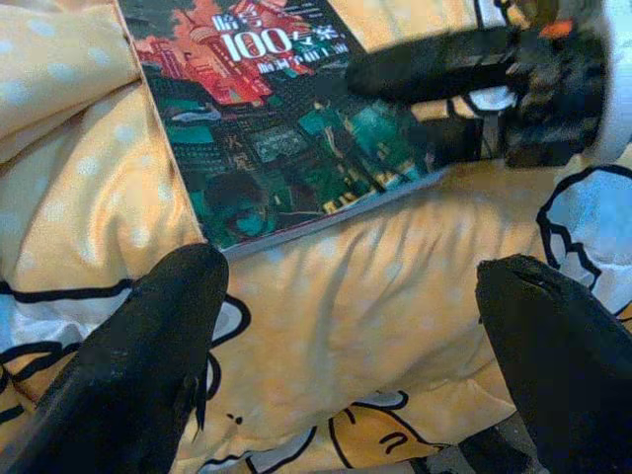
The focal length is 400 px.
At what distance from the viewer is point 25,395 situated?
20.8cm

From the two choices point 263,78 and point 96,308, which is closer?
point 96,308

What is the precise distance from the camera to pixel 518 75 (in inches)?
6.42

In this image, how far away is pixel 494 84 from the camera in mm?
172

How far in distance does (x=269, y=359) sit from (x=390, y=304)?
0.083 meters

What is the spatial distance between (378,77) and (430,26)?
0.441ft

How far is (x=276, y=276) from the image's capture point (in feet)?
0.709

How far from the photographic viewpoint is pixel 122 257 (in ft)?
0.654

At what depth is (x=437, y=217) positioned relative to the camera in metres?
0.227

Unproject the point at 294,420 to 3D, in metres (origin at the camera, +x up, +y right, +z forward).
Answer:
(-0.138, -0.015, 0.306)

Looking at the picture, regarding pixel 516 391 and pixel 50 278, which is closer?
pixel 516 391

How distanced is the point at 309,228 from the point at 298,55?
0.119 m

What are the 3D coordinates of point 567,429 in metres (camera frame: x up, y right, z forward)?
(-0.033, 0.043, 0.069)

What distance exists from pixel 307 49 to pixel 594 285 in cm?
24.4

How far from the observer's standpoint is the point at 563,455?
70 millimetres

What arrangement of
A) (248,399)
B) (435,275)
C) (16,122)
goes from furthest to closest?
1. (248,399)
2. (435,275)
3. (16,122)

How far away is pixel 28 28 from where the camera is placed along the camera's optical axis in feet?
0.662

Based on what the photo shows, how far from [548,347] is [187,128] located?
0.648 ft

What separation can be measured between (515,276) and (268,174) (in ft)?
0.496

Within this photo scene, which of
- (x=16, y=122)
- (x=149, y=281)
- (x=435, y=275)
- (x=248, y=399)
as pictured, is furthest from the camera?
(x=248, y=399)

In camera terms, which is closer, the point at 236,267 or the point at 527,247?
the point at 236,267

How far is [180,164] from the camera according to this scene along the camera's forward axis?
0.206 metres

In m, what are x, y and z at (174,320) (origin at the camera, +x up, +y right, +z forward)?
(-0.014, -0.024, 0.069)
